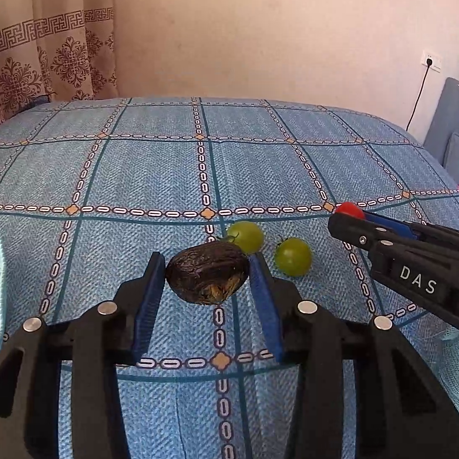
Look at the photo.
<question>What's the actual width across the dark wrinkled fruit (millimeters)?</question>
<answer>37 millimetres.</answer>
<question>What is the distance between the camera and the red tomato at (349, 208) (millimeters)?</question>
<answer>171 millimetres.</answer>
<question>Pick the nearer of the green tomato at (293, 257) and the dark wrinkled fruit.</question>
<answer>The dark wrinkled fruit.</answer>
